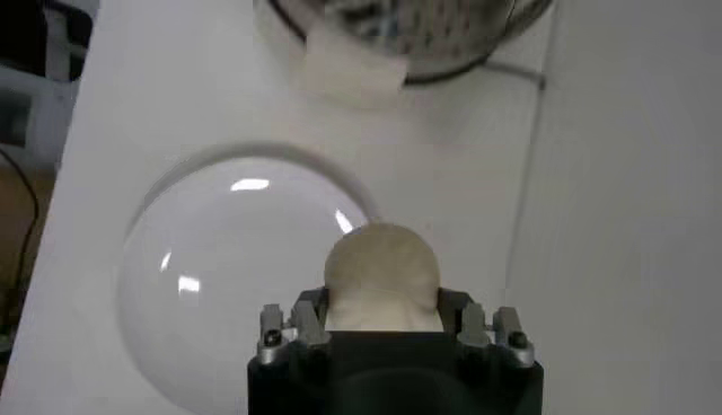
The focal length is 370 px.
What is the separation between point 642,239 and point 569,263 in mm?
94

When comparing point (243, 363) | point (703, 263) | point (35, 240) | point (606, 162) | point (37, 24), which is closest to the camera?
point (703, 263)

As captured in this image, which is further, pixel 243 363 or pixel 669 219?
pixel 243 363

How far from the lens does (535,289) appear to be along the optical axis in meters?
0.48

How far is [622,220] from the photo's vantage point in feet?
1.25

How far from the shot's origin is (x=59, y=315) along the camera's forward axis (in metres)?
0.42

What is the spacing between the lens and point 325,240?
1.575 ft

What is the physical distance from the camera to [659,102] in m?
0.37

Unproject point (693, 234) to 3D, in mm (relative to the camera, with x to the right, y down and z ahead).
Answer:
(280, 21, 313)

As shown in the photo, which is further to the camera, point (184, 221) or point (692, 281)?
point (184, 221)

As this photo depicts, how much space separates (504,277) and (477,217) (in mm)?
101

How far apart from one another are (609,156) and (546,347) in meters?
0.24

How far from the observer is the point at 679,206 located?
328 mm

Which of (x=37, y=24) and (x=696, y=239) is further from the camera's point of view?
(x=37, y=24)

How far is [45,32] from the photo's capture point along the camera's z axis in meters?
0.80

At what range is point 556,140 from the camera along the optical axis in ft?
1.65

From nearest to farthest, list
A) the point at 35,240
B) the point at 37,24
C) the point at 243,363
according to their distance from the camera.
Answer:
1. the point at 243,363
2. the point at 37,24
3. the point at 35,240

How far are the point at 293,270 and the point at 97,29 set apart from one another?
0.36 meters

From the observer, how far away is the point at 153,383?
421 millimetres

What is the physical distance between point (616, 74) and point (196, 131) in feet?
1.65

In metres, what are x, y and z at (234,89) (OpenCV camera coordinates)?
(-0.163, -0.148, 0.457)

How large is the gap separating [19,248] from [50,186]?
0.22 meters

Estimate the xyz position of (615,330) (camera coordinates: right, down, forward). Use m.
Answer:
(0.248, 0.120, 0.362)
